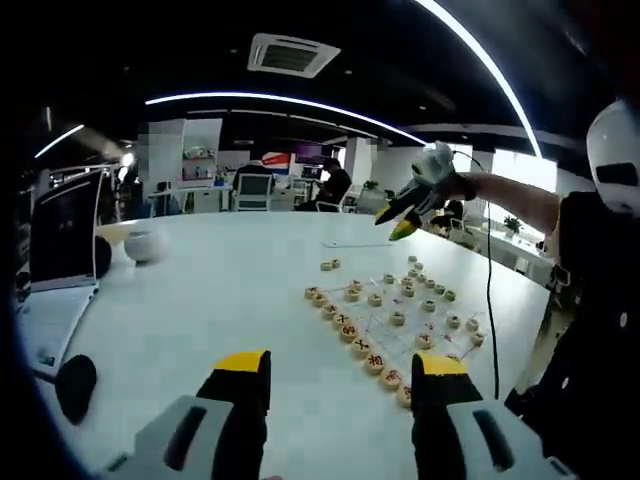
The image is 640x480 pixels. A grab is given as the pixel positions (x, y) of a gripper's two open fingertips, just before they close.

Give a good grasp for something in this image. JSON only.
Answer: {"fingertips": [[461, 333], [490, 341]]}

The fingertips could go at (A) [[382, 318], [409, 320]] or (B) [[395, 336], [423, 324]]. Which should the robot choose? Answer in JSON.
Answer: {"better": "A", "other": "misses"}

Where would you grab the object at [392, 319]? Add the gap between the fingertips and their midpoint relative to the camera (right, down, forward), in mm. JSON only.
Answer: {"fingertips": [[383, 315], [409, 323]], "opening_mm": 45, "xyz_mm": [100, 100, 323]}

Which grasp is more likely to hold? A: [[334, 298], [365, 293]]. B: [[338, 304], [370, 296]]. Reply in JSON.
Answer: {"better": "A", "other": "slips"}

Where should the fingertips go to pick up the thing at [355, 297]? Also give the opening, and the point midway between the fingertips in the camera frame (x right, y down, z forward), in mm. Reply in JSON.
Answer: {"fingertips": [[338, 293], [364, 298]], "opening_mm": 47, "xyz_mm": [29, 69, 379]}

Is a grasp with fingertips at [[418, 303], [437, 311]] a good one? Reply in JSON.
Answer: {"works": true}

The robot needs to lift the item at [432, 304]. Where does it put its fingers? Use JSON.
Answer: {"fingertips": [[412, 306], [442, 306]]}

